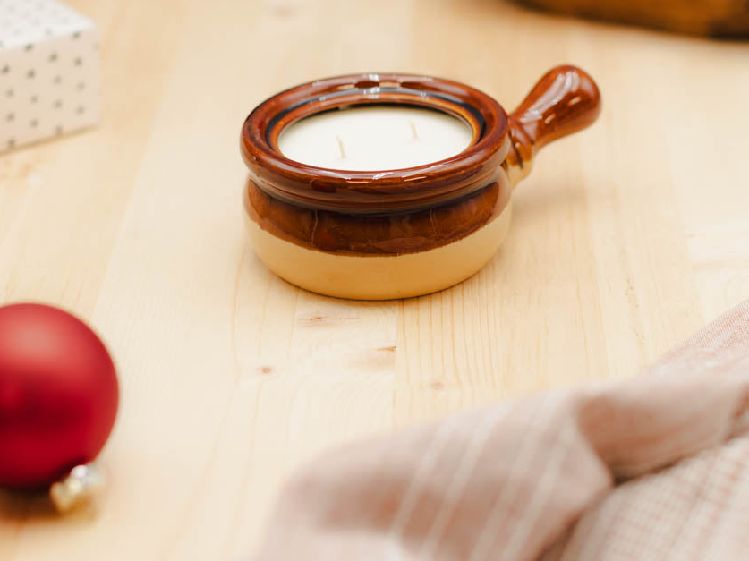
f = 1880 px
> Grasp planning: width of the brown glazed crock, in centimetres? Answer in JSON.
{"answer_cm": 9.5}
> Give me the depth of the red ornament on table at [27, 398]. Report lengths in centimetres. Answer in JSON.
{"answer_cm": 65.6}
